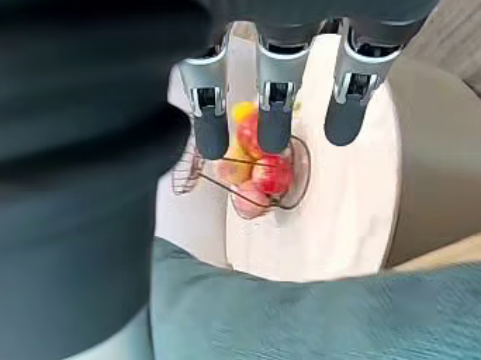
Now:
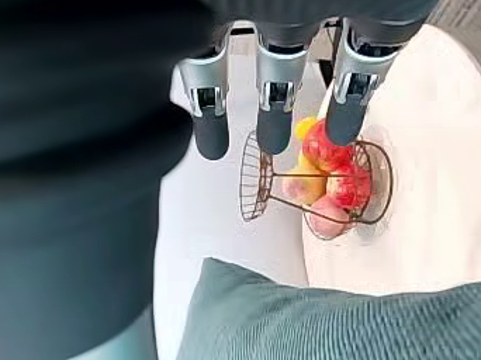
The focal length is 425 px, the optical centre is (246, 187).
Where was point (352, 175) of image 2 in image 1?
[276, 165]
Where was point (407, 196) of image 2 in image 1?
[319, 189]
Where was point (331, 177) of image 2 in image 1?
[257, 165]
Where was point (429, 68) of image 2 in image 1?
hidden
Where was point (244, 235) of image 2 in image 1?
[171, 203]
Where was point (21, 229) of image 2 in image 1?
on the gripper
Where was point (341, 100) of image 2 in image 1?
on the gripper
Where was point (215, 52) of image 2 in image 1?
on the gripper
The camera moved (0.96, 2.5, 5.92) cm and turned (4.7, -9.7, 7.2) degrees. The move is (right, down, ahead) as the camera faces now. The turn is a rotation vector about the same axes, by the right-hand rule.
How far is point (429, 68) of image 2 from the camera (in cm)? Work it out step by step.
Same point in image 1: hidden, so can't triangulate
Depth by eye: about 53.5 cm
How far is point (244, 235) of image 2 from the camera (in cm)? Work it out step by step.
Same point in image 1: (171, 203)
Lens distortion: small
Without the rotation = (171, 203) rotated by (-4.7, 9.7, -7.2) degrees = (248, 242)
Parallax in y = 242 - 235 = 7 px, too small to triangulate
Depth by eye: about 104.3 cm
